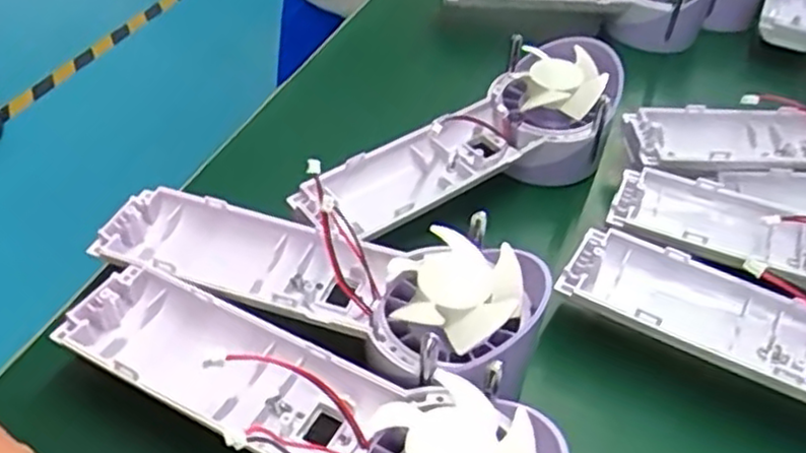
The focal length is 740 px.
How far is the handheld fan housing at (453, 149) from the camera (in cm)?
36.0
